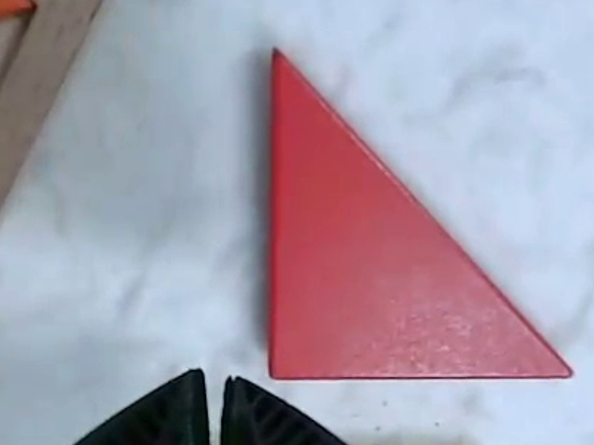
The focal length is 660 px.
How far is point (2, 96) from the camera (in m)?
0.126
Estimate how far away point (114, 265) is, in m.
0.145
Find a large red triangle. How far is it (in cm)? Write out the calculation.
Location: (376, 270)
Edge pixels: (268, 355), (427, 209)
Size in the image = sqrt((427 - 268)^2 + (355 - 209)^2) = 216 px
True size: about 4.4 cm
Depth = focal length * true size / size in the image = 660 * 4.4 / 216 = 13.4 cm
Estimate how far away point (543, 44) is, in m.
0.127
